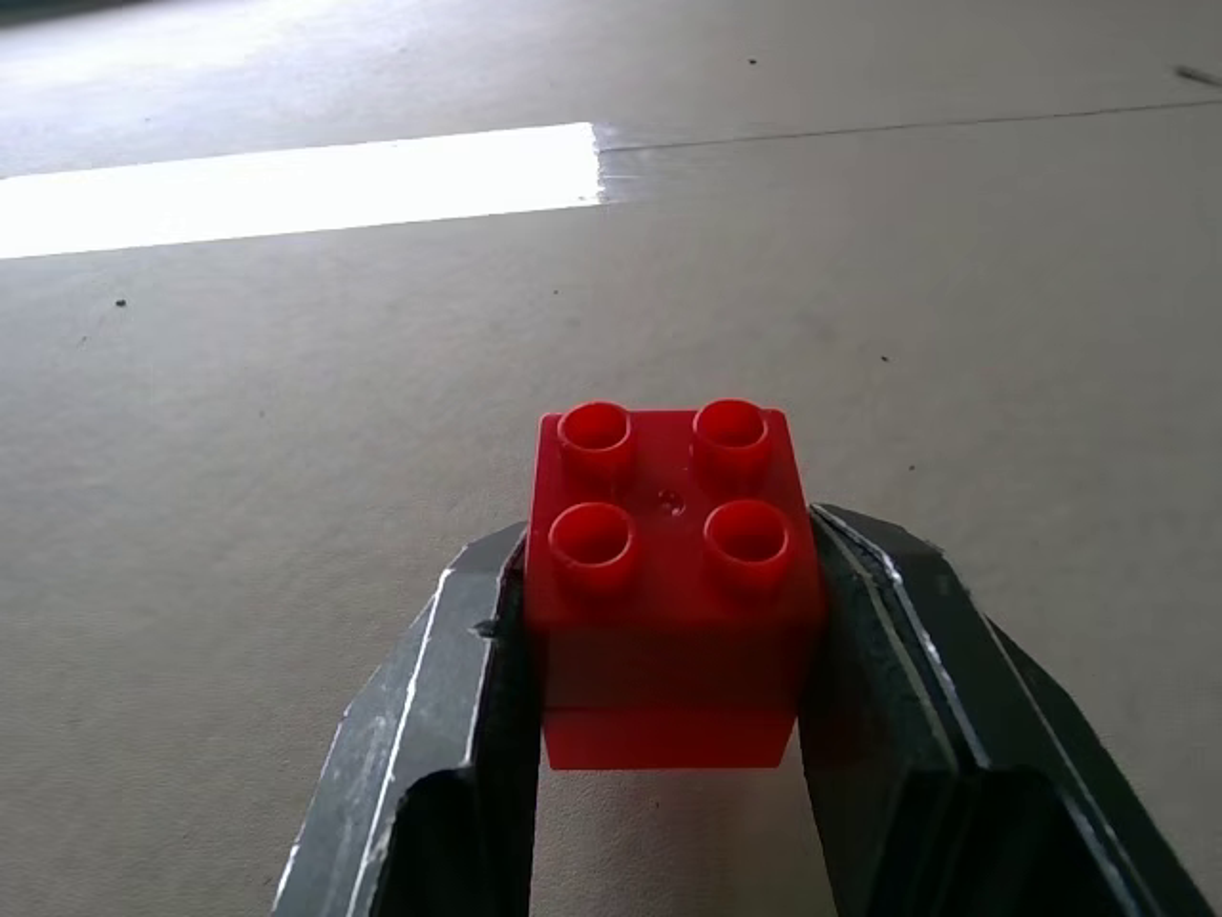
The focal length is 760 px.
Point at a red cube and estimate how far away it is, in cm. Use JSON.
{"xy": [669, 556], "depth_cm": 7.7}
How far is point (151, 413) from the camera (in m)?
0.164
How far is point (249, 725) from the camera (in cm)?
11.0
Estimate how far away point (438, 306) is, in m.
0.179
